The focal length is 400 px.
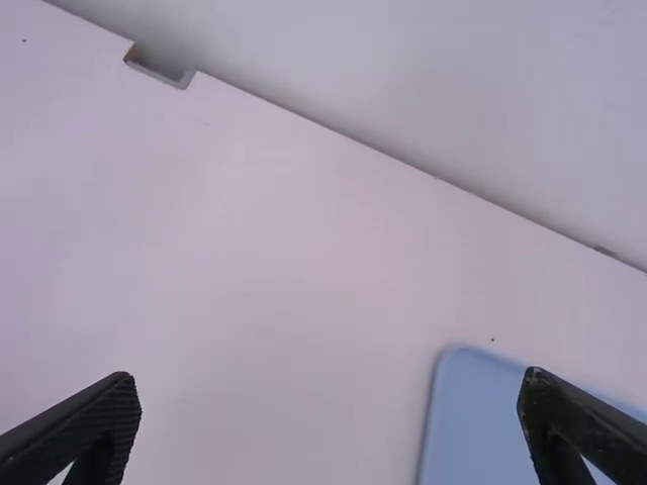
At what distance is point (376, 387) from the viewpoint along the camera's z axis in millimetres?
346

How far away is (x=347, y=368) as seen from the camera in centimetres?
34.5

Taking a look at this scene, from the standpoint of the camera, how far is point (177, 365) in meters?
0.305

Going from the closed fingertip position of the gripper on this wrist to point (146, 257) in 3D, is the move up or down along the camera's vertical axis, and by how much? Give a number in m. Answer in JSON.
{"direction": "up", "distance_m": 0.027}

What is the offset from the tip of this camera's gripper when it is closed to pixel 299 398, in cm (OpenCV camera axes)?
(-2.1, 8.9, 22.9)

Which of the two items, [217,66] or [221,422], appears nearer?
[221,422]

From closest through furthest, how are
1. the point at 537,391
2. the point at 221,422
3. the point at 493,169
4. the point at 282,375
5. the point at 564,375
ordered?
the point at 537,391 → the point at 221,422 → the point at 282,375 → the point at 564,375 → the point at 493,169

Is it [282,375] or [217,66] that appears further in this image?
[217,66]

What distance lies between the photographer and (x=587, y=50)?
31.7 centimetres

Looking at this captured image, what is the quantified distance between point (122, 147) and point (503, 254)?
1.335ft

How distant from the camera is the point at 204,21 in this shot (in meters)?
0.386

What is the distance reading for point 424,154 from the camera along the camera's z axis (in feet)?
1.510

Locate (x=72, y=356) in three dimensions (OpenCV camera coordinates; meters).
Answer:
(-0.184, 0.079, 0.286)

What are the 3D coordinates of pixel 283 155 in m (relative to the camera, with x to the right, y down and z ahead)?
(-0.042, -0.094, 0.405)

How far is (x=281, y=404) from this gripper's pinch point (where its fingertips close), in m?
0.244

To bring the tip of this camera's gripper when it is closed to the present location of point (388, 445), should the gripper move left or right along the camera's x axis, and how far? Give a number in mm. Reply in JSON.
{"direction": "right", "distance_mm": 53}

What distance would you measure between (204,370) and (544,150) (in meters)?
0.392

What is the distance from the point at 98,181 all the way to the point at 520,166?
0.424 metres

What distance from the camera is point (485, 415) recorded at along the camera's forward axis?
364 millimetres

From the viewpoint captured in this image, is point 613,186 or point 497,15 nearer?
point 497,15

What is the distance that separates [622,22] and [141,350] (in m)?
0.439

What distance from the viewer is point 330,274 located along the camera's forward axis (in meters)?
0.371

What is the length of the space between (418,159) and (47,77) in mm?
383

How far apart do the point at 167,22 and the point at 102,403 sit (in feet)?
1.396

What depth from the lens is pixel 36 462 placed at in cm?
6.4

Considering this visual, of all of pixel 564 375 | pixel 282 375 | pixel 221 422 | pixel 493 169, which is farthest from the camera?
pixel 493 169

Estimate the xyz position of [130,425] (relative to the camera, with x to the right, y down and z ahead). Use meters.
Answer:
(-0.045, 0.042, 0.092)
